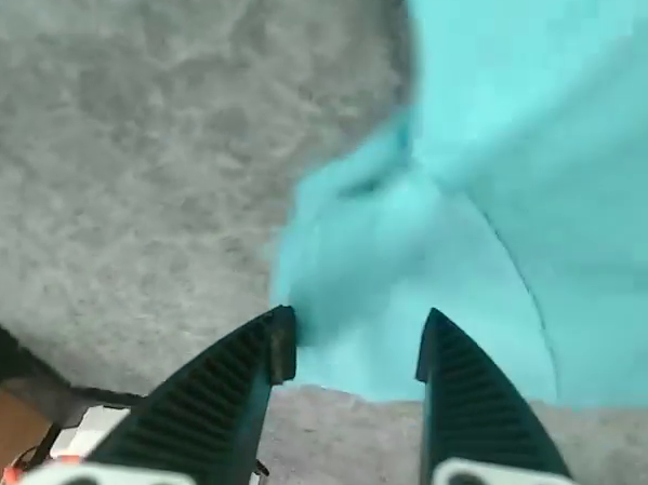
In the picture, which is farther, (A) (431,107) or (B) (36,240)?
(B) (36,240)

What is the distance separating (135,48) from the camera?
0.13 meters

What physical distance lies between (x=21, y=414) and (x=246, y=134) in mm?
224

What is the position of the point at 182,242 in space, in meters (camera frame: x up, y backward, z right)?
(0.000, -0.170, -0.049)

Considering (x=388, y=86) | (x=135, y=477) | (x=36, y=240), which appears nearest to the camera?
(x=135, y=477)

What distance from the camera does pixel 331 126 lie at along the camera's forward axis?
13.3 cm

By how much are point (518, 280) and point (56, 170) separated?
15.0 centimetres

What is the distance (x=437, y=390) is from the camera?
0.10 metres

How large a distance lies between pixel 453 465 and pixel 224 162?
103 mm

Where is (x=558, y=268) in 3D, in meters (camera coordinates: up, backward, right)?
(-0.008, -0.152, 0.074)

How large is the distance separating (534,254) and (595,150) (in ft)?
0.12

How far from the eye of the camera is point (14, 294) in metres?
0.20

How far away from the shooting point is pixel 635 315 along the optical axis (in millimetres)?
160

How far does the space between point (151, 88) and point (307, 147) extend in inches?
1.76

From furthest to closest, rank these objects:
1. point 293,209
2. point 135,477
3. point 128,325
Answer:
point 128,325, point 293,209, point 135,477

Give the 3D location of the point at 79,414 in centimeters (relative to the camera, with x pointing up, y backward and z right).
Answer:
(-9.0, -25.9, -12.8)

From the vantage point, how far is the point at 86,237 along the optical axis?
175 millimetres

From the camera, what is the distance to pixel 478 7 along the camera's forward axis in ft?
0.35

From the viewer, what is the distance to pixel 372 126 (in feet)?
0.43

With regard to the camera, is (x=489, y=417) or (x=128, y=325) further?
(x=128, y=325)

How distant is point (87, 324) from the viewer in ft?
0.69

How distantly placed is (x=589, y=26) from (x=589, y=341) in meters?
0.11

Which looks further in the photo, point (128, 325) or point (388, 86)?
point (128, 325)
